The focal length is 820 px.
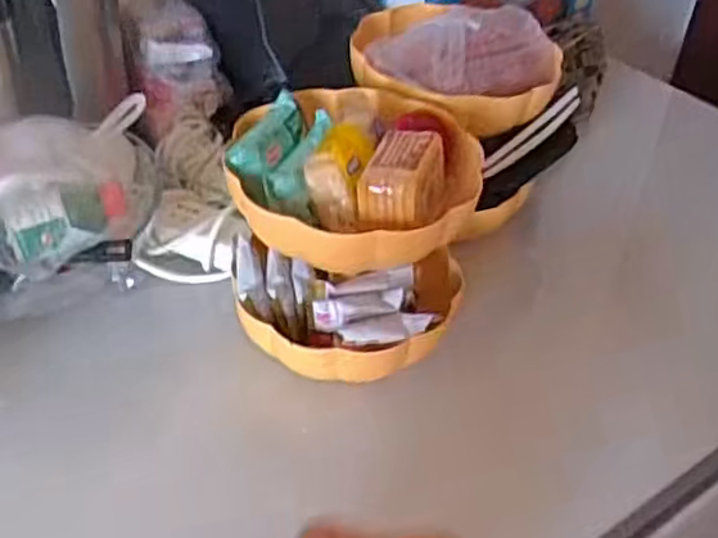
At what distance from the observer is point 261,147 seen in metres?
0.57

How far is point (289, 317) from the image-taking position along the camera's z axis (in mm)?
613

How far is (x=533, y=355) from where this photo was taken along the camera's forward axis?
0.80 meters

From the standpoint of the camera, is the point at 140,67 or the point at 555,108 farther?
the point at 140,67

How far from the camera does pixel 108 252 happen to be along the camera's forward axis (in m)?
0.57

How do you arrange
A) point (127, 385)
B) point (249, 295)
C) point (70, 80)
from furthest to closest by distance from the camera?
point (70, 80)
point (127, 385)
point (249, 295)

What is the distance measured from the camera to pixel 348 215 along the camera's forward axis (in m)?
0.55

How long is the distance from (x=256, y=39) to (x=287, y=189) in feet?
1.08

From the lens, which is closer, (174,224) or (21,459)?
(21,459)

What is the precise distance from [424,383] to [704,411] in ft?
2.00

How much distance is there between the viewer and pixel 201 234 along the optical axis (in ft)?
2.32

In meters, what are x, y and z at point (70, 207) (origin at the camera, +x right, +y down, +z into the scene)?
(-0.201, -0.043, 0.558)

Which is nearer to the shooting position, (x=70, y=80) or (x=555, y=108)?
(x=555, y=108)

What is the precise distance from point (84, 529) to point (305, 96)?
1.269 feet

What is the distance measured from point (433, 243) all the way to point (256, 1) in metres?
0.40

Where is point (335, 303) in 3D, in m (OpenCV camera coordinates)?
(-0.018, 0.026, 0.614)

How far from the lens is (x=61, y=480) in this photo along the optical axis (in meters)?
0.65

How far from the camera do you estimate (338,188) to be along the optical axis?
541 millimetres

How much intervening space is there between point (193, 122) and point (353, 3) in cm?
27.2

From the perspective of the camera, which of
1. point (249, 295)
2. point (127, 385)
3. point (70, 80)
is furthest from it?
point (70, 80)

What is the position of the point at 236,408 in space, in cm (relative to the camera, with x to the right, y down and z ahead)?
(-10.3, 11.7, 68.4)

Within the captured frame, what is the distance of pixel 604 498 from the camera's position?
50.07 inches

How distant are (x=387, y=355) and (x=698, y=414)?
2.418ft
